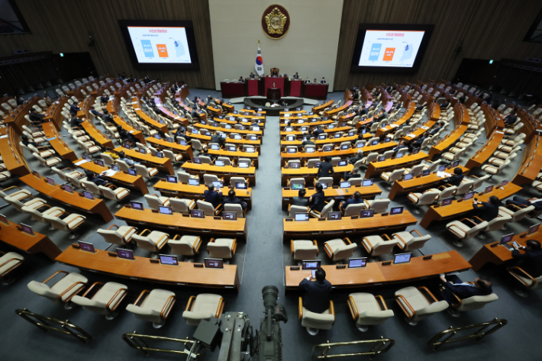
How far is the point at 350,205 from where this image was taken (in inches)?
222

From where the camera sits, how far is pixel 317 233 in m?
5.20

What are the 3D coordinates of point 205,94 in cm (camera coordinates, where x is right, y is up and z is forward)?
(-570, 753, 1967)

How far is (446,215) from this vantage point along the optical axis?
5.48m

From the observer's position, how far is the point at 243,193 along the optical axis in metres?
6.51

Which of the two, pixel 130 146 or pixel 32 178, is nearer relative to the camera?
pixel 32 178

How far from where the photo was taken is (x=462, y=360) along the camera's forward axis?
3582mm

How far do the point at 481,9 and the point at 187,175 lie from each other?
22694mm

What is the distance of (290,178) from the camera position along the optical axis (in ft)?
23.8

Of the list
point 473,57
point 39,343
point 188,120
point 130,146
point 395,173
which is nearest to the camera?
point 39,343

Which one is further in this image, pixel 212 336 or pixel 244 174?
pixel 244 174

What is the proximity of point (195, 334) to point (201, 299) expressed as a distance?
6.80 feet

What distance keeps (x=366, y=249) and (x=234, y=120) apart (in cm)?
1034

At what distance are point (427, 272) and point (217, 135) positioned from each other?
8490 mm

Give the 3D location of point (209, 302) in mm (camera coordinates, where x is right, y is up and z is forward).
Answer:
(-1074, -2134, 3939)

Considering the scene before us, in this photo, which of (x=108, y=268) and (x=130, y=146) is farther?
(x=130, y=146)

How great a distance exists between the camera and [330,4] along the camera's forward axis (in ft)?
53.4

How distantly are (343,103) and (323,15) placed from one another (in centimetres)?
649

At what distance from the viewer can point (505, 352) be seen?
3.66 m

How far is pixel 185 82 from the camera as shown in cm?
2028

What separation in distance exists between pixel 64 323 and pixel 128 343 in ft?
3.16

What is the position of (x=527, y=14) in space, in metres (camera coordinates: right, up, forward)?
(16.41, 10.58, 14.40)

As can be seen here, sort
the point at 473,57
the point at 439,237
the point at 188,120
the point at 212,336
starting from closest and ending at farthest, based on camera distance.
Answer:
1. the point at 212,336
2. the point at 439,237
3. the point at 188,120
4. the point at 473,57
